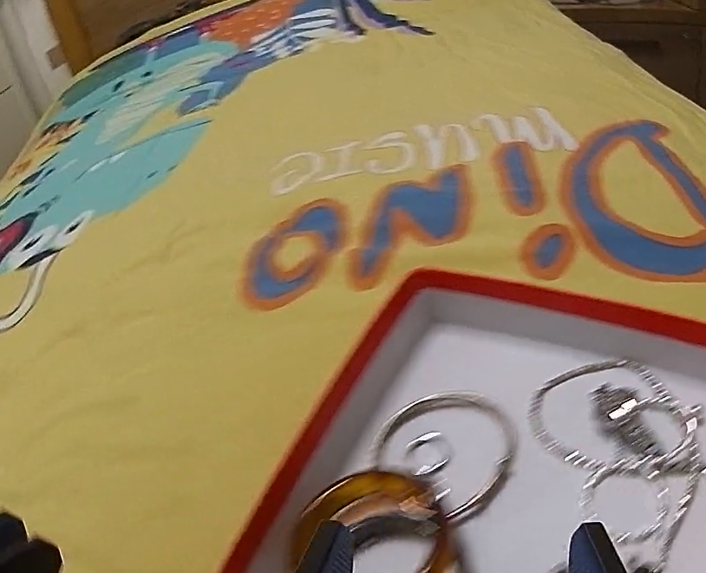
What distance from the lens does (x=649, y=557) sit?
0.17 m

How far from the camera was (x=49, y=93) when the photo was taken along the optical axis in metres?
1.84

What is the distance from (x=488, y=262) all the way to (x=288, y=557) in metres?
0.21

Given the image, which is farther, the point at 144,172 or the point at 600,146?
the point at 144,172

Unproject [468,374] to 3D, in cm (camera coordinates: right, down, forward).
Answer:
(6.2, 4.6, 27.7)

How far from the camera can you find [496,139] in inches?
18.28

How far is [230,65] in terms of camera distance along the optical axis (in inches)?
41.76

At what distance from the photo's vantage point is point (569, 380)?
253mm

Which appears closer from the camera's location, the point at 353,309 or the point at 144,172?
the point at 353,309

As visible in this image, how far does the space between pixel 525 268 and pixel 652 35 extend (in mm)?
1405

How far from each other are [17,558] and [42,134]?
1.51 m

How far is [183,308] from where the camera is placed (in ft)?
1.31

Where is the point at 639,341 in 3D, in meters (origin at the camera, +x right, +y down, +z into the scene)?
(0.142, 0.024, 0.238)

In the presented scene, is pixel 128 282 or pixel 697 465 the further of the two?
pixel 128 282

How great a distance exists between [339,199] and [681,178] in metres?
0.28

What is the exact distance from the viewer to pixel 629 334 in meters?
0.24

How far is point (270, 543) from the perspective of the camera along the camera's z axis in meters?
0.22

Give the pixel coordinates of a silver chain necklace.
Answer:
(630, 430)
